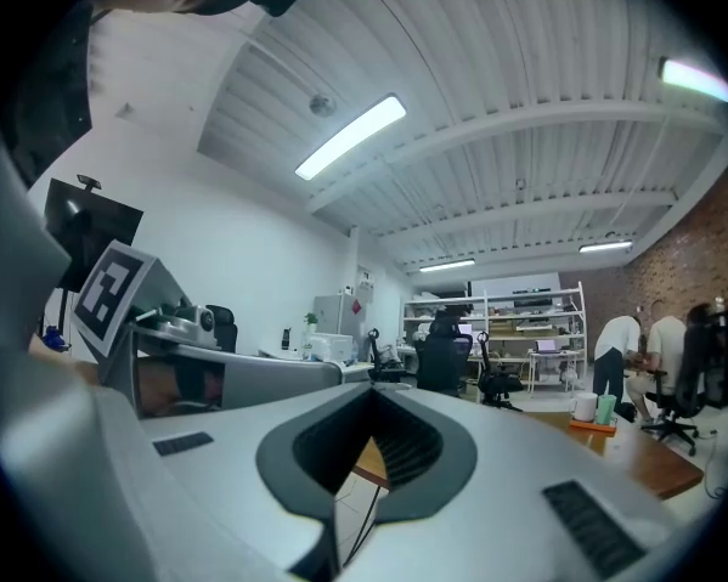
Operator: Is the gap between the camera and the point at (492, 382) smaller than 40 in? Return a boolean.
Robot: False
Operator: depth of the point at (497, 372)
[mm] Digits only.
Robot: 2010
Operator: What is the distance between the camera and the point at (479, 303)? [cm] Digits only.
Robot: 380.2
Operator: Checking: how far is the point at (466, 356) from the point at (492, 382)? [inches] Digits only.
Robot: 46.1
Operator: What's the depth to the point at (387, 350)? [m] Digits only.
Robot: 2.954
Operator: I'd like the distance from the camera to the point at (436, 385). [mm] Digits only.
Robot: 1404
